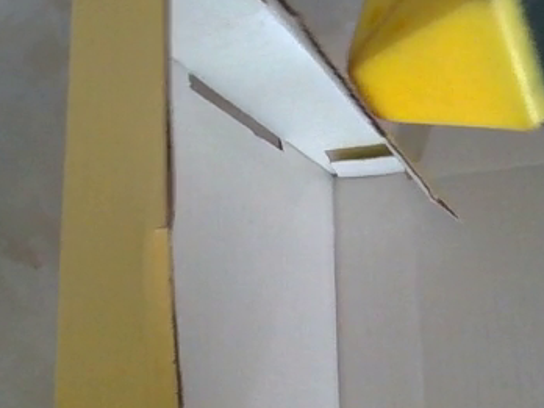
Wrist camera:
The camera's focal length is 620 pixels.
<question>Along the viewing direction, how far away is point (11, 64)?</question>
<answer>~9.2 in</answer>
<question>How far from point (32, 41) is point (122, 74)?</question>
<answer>~5.8 in</answer>
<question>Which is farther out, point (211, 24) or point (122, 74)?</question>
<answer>point (211, 24)</answer>
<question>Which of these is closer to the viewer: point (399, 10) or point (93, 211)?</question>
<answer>point (93, 211)</answer>
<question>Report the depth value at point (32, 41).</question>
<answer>~9.4 in</answer>
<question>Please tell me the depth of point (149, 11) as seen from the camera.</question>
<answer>~4.4 in</answer>
